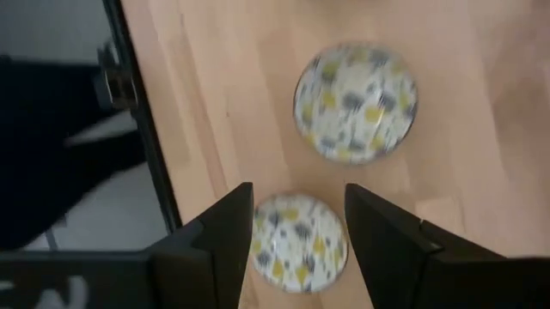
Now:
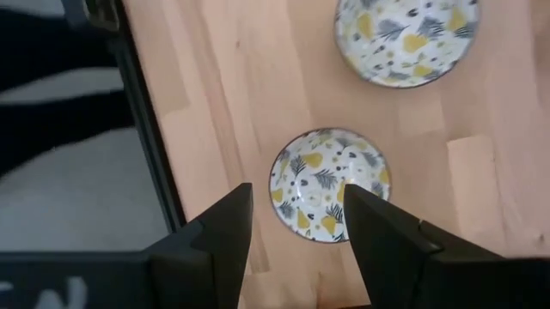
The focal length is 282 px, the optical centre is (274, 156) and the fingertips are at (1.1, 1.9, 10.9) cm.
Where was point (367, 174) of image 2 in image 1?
[335, 231]
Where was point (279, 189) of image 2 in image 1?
[258, 240]
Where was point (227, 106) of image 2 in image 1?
[220, 162]
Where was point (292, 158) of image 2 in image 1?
[270, 213]
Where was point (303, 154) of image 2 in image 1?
[280, 209]
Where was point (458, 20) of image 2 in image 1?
[403, 101]
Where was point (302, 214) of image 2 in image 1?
[279, 262]
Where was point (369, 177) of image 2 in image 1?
[337, 233]
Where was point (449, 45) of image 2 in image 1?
[399, 120]
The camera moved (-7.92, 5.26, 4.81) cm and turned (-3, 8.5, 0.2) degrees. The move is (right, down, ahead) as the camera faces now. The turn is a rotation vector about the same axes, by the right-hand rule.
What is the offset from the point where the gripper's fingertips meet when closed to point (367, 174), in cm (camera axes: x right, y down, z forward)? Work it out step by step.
In image 1: (335, 231)
Lens distortion: small
Without the rotation = (335, 231) rotated by (3, -8.5, -0.2) degrees = (292, 214)
Shift in x = 292 - 367 = -75 px
Pixels from centre = 292 - 274 = 18 px
Depth = (focal length * move right - pixels from centre * move ahead) / shift = (282 * (-7.92) - 18 * 4.81) / (-75) = (-2233.44 - 86.58) / (-75) = -2320.02 / (-75) = 30.9 cm
Right of the camera = (x - centre x) * depth / focal length = (367 - 274) * 30.9 / 282 = 10.2 cm
Down from the camera = (y - centre y) * depth / focal length = (174 - 156) * 30.9 / 282 = 2.0 cm
Offset = (right, down, depth) - fingertips = (10.2, 2.0, 30.9) - (1.1, 1.9, 10.9) = (9.1, 0.1, 20.0) cm
If I closed now, would that point be between the fingertips? no
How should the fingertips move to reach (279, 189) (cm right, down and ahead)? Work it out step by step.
In image 1: (258, 240)
Lens distortion: small
Without the rotation = (258, 240) rotated by (3, -8.5, -0.2) degrees = (216, 226)
Shift in x = 216 - 279 = -63 px
Pixels from centre = 216 - 274 = -58 px
Depth = (focal length * move right - pixels from centre * move ahead) / shift = (282 * (-7.92) - (-58) * 4.81) / (-63) = (-2233.44 - (-278.98)) / (-63) = -1954.46 / (-63) = 31.0 cm
Right of the camera = (x - centre x) * depth / focal length = (279 - 274) * 31.0 / 282 = 0.5 cm
Down from the camera = (y - centre y) * depth / focal length = (189 - 156) * 31.0 / 282 = 3.6 cm
Offset = (right, down, depth) - fingertips = (0.5, 3.6, 31.0) - (1.1, 1.9, 10.9) = (-0.6, 1.7, 20.1) cm
If I closed now, would that point be between the fingertips? no
